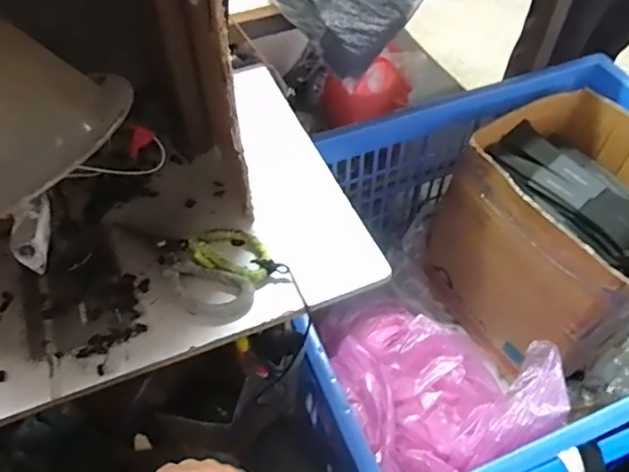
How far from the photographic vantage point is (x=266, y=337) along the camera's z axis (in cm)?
68.4

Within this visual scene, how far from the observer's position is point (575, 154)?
1.061 m

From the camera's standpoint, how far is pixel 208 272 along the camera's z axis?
537 mm

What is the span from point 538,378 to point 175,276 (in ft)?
1.848

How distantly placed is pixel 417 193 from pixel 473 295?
25.3 cm

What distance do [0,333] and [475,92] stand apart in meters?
0.914

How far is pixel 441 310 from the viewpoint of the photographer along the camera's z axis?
1.269 m

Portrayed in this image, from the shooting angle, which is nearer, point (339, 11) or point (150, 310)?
point (150, 310)

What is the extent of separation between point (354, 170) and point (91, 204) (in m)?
0.553

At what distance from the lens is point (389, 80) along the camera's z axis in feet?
3.525

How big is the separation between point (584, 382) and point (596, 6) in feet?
2.616

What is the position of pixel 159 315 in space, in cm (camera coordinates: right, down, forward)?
(-15.1, 7.8, 51.5)

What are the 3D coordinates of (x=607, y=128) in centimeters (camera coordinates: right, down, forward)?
(58.9, -21.6, 106.5)

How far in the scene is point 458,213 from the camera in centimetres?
107.4

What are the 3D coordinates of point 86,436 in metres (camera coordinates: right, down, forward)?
(-0.326, 0.288, 0.758)

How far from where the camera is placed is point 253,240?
0.560 metres

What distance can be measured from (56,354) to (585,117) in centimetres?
105.4

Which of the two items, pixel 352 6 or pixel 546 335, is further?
pixel 546 335

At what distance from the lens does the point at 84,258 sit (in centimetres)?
55.0

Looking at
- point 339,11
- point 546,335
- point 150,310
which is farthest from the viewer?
point 546,335

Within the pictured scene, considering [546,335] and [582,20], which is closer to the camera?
[546,335]

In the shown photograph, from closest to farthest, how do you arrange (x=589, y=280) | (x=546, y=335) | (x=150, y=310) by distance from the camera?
1. (x=150, y=310)
2. (x=589, y=280)
3. (x=546, y=335)

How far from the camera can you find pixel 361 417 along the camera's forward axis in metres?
0.758
